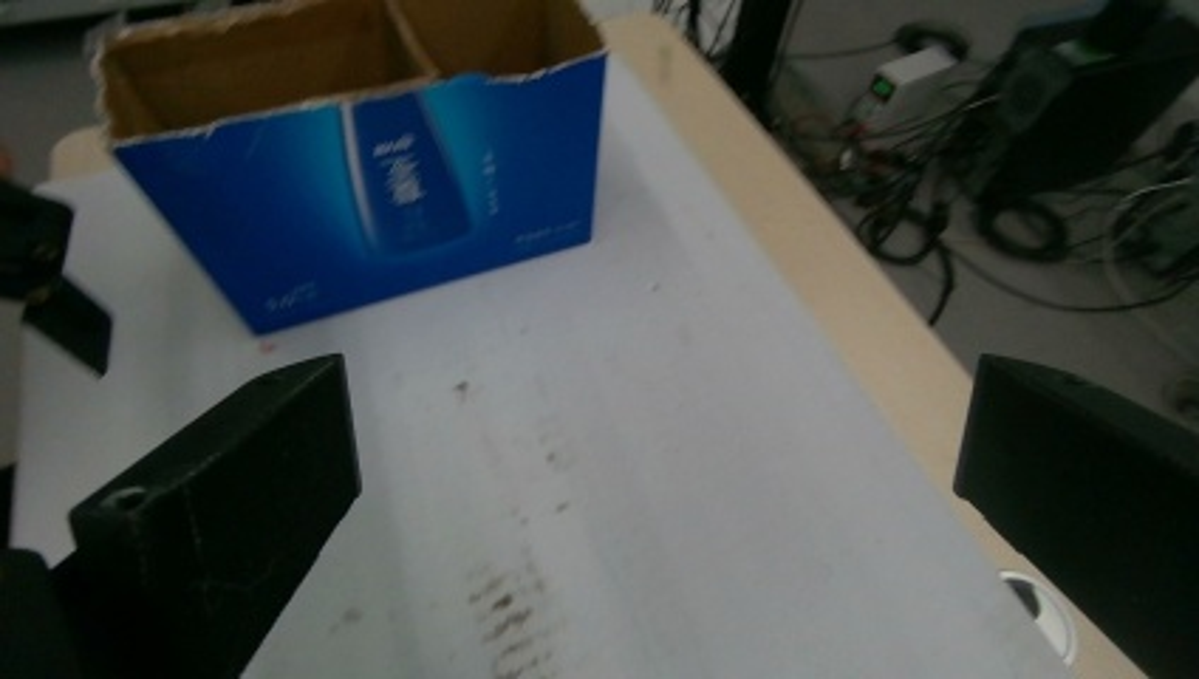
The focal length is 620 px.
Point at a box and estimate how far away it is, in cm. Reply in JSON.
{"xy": [354, 137], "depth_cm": 31.9}
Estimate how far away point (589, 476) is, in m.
0.373
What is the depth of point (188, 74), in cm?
35.2
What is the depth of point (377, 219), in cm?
37.0
